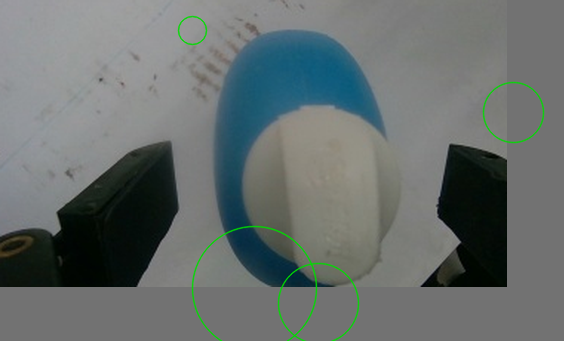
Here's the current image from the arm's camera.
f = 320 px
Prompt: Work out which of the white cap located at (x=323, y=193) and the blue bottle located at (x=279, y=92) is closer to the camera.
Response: The white cap.

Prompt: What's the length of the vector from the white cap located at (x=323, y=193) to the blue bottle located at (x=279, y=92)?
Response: Roughly 3.4 centimeters.

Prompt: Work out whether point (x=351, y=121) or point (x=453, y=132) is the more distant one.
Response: Point (x=453, y=132).

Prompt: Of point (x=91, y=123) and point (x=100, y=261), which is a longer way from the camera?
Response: Point (x=91, y=123).

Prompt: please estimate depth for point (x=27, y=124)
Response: Roughly 25.7 centimeters.

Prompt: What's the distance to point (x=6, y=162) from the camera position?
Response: Roughly 25.7 centimeters.

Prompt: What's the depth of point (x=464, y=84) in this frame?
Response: Roughly 25.0 centimeters.

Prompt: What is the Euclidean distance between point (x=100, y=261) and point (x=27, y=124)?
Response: Roughly 24.1 centimeters.

